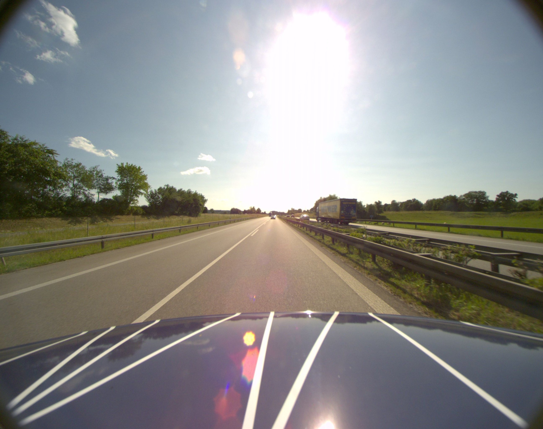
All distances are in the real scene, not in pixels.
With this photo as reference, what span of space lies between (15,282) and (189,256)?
4610mm

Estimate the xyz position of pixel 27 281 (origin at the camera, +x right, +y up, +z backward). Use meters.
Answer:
(-7.08, -1.87, -5.51)

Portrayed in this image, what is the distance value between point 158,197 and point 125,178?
14.3m

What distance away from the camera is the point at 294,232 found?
16.9m

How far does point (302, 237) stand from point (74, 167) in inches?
1704

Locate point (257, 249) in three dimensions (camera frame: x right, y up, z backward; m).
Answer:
(-0.72, -1.59, -9.26)

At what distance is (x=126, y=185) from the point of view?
4422cm

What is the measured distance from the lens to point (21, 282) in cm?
542

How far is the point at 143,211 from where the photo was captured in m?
50.2

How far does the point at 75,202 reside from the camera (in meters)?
32.7

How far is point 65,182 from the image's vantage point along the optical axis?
105 feet

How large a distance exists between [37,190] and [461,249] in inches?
1749

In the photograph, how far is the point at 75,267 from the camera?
6988 millimetres

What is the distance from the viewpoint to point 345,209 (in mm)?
26948

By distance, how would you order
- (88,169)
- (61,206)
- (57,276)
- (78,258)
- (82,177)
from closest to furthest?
(57,276), (78,258), (61,206), (82,177), (88,169)

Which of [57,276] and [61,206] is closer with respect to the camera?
[57,276]

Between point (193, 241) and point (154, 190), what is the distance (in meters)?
52.9

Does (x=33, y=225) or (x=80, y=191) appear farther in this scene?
(x=80, y=191)

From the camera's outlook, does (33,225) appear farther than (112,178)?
No

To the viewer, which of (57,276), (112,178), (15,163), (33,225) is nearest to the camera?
(57,276)

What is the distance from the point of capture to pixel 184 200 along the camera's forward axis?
71.3m

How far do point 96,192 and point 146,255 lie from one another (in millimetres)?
43245

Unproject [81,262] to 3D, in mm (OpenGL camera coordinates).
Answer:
(-7799, -1866, -7799)
